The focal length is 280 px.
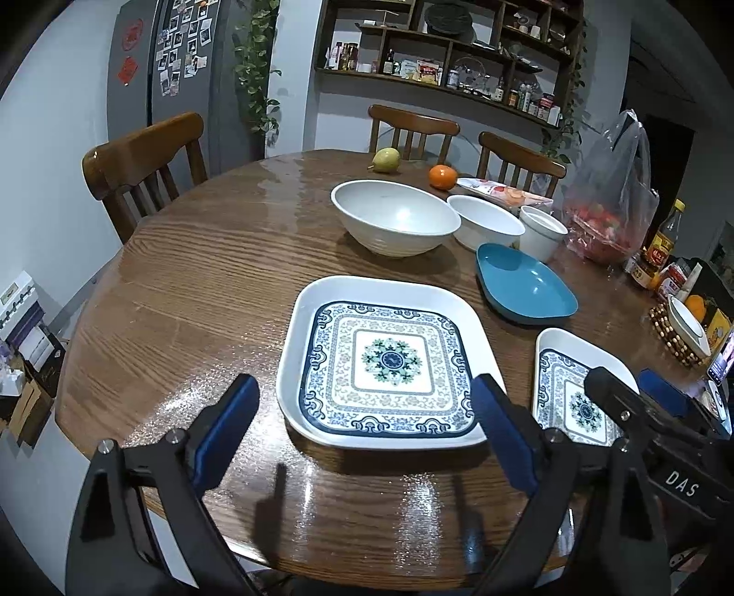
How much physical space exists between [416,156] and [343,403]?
134.6cm

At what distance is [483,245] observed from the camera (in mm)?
304

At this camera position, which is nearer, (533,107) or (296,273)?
(296,273)

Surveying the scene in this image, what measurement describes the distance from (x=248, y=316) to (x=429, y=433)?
6.32 inches

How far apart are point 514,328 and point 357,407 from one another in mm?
176

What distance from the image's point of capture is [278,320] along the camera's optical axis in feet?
0.698

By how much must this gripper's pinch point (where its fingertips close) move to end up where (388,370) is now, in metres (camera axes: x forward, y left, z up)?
(0.057, -0.014, -0.013)

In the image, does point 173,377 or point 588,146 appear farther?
point 588,146

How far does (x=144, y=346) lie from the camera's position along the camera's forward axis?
16.6 cm

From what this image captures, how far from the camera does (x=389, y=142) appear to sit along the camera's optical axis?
1.340 meters

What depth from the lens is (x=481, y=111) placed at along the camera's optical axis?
3.734ft

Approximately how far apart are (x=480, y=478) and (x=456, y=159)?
5.129ft

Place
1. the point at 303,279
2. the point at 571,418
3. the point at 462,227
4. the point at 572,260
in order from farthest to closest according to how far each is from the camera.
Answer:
the point at 572,260
the point at 462,227
the point at 303,279
the point at 571,418

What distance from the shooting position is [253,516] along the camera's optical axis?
0.105m

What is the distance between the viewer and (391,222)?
342 millimetres

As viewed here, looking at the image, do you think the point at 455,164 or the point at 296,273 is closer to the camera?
the point at 296,273

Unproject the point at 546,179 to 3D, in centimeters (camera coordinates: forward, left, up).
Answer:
(129.2, -103.6, 69.9)

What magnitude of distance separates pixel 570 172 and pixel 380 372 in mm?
1764

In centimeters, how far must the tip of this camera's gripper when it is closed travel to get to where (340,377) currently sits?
5.4

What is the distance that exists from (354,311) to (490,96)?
4.701 feet

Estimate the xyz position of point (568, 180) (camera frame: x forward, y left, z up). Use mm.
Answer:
(1253, -1191, 713)

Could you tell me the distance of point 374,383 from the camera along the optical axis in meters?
0.179

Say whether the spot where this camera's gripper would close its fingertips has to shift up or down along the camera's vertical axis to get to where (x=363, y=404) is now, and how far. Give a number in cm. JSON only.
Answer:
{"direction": "down", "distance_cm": 3.0}

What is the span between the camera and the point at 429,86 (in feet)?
3.381

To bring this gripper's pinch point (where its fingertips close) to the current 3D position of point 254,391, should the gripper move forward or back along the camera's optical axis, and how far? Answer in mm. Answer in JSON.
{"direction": "back", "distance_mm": 28}

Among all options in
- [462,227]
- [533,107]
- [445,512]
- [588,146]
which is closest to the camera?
[445,512]

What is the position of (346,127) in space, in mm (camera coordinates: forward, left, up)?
(1341, 123, 950)
